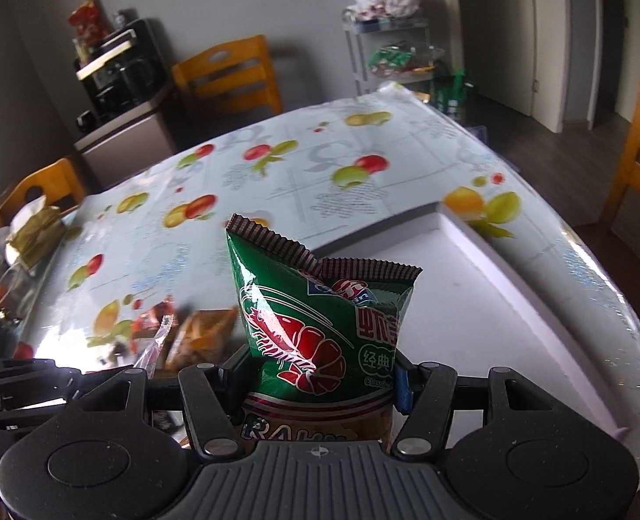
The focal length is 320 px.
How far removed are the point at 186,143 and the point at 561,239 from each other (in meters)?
1.362

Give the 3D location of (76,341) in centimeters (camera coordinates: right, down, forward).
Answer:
(-35.4, 11.5, 36.5)

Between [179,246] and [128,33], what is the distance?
1.224 meters

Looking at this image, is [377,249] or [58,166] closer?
[377,249]

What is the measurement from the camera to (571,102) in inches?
62.17

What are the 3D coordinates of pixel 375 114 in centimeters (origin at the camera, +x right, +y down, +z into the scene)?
(10.6, -28.0, 57.9)

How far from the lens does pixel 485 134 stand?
1.471 meters

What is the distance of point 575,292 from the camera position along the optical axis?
240mm

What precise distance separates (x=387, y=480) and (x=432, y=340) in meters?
0.235

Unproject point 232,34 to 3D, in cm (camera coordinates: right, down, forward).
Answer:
(-38.0, -99.6, 115.0)

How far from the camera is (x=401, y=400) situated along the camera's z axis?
0.330ft

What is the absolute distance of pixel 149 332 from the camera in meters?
0.316

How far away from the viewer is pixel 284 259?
0.430ft

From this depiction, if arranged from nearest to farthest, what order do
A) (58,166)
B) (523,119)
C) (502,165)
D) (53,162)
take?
(502,165) → (58,166) → (53,162) → (523,119)

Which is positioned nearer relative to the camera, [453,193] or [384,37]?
[453,193]

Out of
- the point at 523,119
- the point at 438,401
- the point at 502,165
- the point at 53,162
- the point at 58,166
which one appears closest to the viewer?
the point at 438,401

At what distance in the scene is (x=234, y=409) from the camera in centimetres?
9.5

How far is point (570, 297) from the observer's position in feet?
0.788

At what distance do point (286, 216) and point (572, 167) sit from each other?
1941 millimetres

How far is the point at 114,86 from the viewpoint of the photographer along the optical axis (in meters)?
1.036

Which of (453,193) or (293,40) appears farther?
(293,40)

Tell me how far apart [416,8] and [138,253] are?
1295 millimetres

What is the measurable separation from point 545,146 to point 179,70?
210.6 centimetres
